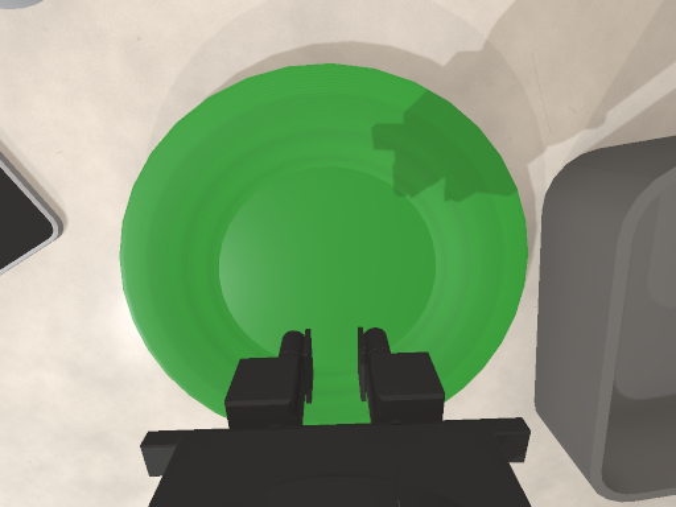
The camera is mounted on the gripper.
<question>Is the spot at pixel [654, 457] nearer to the camera than the spot at pixel [164, 229], or the other way round?</question>
<answer>Closer: the spot at pixel [164, 229]</answer>
<question>Is the spot at pixel [491, 178] nearer to the camera than the spot at pixel [128, 444], or the other way round?</question>
<answer>Closer: the spot at pixel [491, 178]</answer>
<question>Is the plate @ [322, 234] nearer to the camera than the spot at pixel [651, 452], or the other way round?</question>
<answer>Closer: the plate @ [322, 234]</answer>
<question>Determine the distance from the plate @ [322, 234] to the spot at pixel [164, 229]. (Unit: centimeters)</question>
<answer>Best guess: 9.8 cm.</answer>
<question>How far off is the spot at pixel [594, 412] from whoever took this picture, in centimeters?</question>
<answer>Somewhere near 22.4 cm.</answer>
<question>How far do you reckon the spot at pixel [654, 457] is from the spot at pixel [651, 452], in centimeters?</question>
<answer>It's about 0.5 cm.</answer>
<question>The spot at pixel [312, 262] to the spot at pixel [491, 178], how far, in centimeters?</question>
<answer>It's about 12.4 cm.</answer>
<question>Could you estimate how far the spot at pixel [312, 262] is from the camera, in centimeters?</question>
<answer>The camera is 24.4 cm from the spot at pixel [312, 262].</answer>
